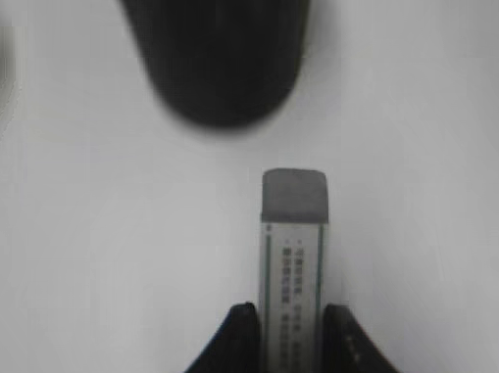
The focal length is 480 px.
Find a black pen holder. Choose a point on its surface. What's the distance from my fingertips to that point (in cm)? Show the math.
Where the fingertips would meet: pixel (289, 355), depth ≈ 12.0 cm
Black pen holder: pixel (215, 54), depth ≈ 17.2 cm
Ahead = object depth - fingertip depth = 17.2 - 12.0 = 5.2 cm
Right of the fingertips ≈ -2.5 cm
Down from the fingertips ≈ -9.2 cm
Distance = √(ahead² + right² + down²) = √(5.2² + (-2.5)² + (-9.2)²) = 10.9 cm
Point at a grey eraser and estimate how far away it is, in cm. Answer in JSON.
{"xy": [295, 260], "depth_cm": 10.6}
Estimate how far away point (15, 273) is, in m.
0.21
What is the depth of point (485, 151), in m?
0.23
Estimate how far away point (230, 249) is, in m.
0.21
